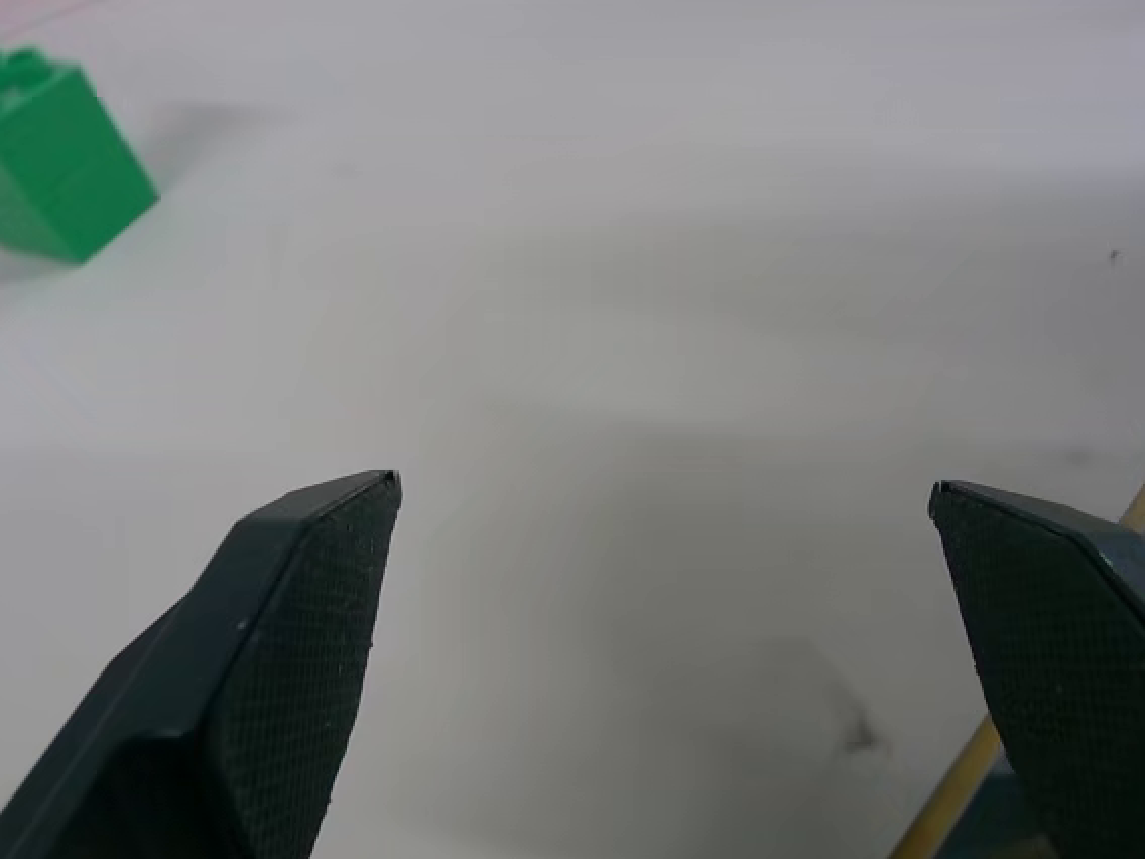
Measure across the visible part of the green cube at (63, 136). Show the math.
Actual span ≈ 5.4 cm
Edge pixels: (63, 63), (63, 263)
Apparent span = 263 - 63 = 200 px
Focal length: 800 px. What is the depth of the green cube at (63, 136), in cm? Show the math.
Depth = focal length · actual span / apparent span = 800 · 5.4 / 200 = 21.6 cm
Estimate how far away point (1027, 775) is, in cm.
7.7
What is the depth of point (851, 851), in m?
0.102
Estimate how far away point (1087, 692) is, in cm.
7.1
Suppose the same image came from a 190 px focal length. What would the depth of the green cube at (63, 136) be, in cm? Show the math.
Depth = focal length · actual span / apparent span = 190 · 5.4 / 200 = 5.1 cm
